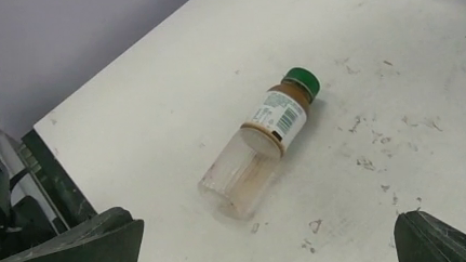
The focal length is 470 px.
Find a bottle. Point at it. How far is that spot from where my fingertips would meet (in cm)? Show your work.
Where the fingertips would meet: pixel (266, 218), depth ≈ 14.9 cm
Bottle: pixel (236, 180), depth ≈ 46.8 cm
Forward = object depth - fingertip depth = 46.8 - 14.9 = 31.9 cm
Right of the fingertips ≈ -3.6 cm
Down from the fingertips ≈ 0.1 cm
Distance = sqrt(forward^2 + right^2 + down^2) = sqrt(31.9^2 + (-3.6)^2 + 0.1^2) = 32.1 cm
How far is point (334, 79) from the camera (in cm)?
54.1
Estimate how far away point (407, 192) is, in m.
0.421
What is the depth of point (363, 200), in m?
0.431
